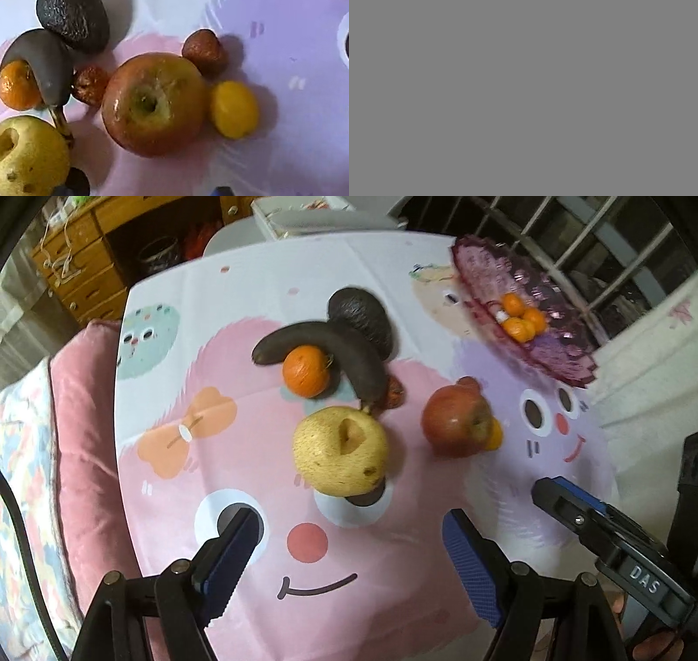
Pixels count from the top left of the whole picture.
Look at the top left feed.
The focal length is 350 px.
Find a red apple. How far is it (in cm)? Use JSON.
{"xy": [154, 102], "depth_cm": 20.1}
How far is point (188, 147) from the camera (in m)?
0.232
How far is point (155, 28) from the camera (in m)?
0.285
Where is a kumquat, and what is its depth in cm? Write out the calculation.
Position in the image: (232, 109)
Edge pixels: (234, 81), (234, 139)
Size in pixels = 139 − 81 = 58 px
True size ≈ 3.5 cm
Depth = focal length × true size / size in pixels = 350 × 3.5 / 58 = 21.1 cm
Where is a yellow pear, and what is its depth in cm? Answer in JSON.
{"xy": [23, 159], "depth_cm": 22.5}
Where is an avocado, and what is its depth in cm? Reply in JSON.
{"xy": [73, 15], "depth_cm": 27.9}
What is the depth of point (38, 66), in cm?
26.9
